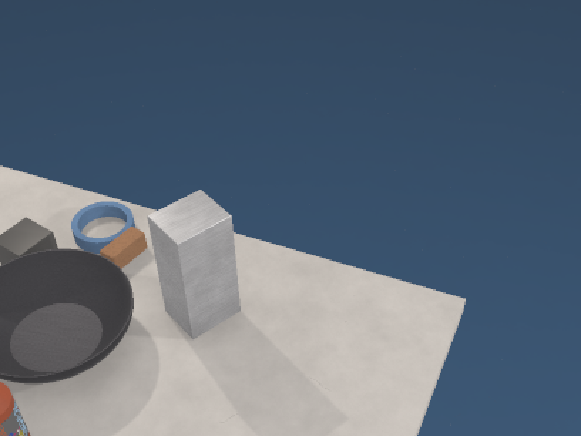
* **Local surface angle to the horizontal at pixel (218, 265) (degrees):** 90 degrees
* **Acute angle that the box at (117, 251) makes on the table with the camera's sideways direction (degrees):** 53 degrees
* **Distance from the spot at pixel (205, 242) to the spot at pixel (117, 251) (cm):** 23 cm
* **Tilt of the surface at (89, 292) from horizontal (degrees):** 34 degrees
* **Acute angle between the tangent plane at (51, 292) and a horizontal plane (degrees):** 33 degrees
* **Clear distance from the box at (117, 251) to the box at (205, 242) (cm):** 11 cm
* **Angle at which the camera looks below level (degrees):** 42 degrees
